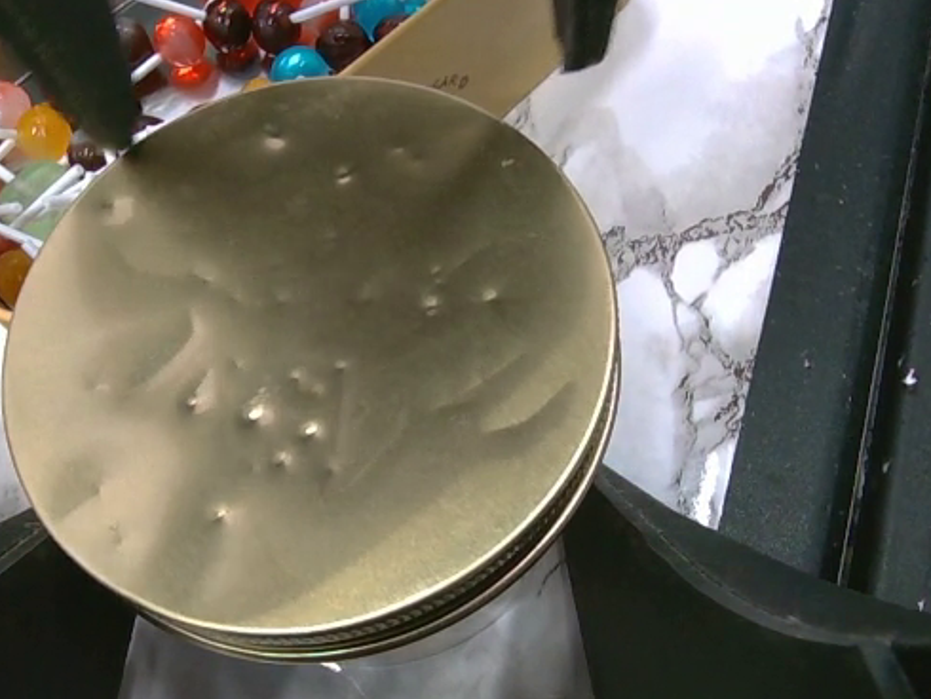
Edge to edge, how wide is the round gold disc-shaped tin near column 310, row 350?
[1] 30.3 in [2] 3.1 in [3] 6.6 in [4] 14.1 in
[2] 3.1 in
